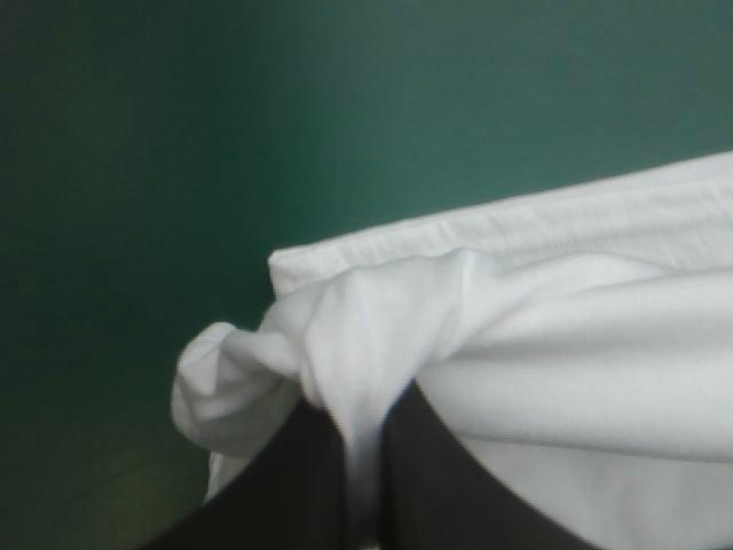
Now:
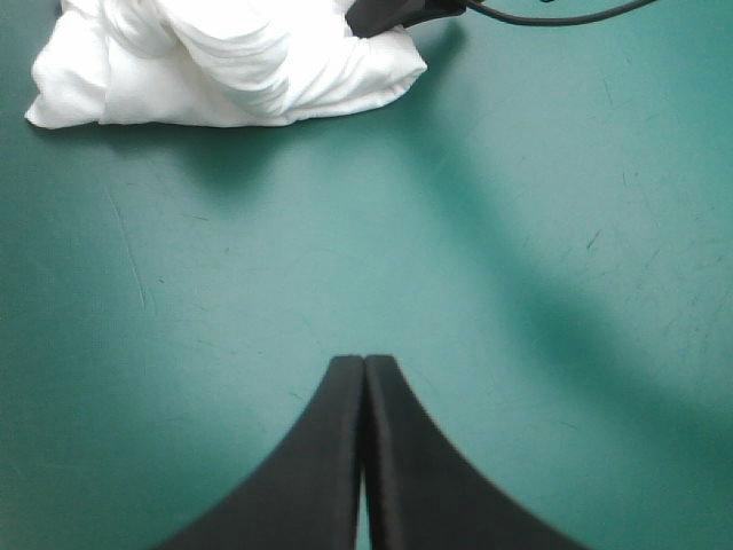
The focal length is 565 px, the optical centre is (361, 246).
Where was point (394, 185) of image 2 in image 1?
out of view
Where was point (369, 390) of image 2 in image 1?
on the gripper
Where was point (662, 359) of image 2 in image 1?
out of view
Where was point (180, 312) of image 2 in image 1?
out of view
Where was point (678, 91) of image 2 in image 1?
out of view
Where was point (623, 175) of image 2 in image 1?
out of view
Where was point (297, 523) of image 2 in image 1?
on the gripper
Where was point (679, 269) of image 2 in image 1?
out of view
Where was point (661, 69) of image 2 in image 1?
out of view
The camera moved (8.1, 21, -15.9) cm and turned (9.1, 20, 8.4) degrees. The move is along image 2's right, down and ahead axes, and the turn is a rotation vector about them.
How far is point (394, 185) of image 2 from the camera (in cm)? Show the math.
Same point in image 1: out of view, so can't triangulate
Depth ≈ 38.7 cm
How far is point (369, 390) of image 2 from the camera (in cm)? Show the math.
Same point in image 1: it moves with the camera, so can't triangulate
Depth ≈ 9.9 cm
